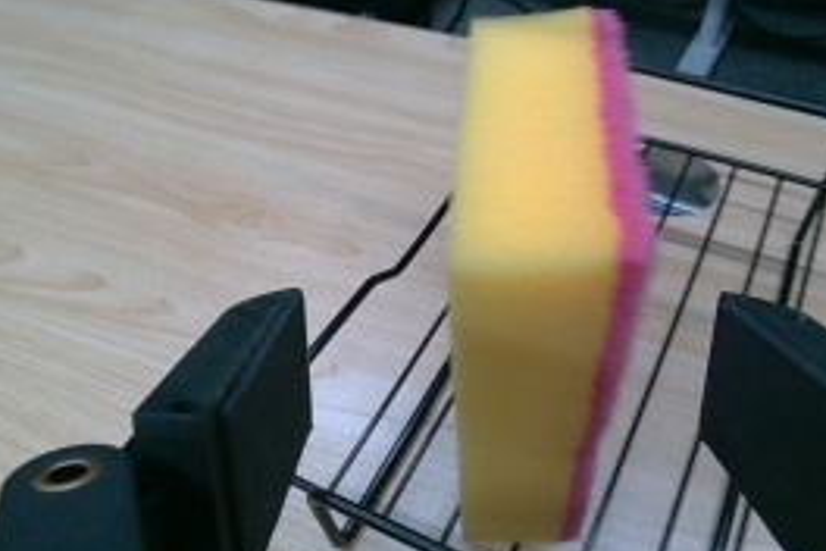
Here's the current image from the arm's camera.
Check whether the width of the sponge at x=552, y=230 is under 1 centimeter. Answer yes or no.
no
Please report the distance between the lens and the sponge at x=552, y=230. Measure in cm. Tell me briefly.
From the lens, the sponge at x=552, y=230 is about 10 centimeters away.
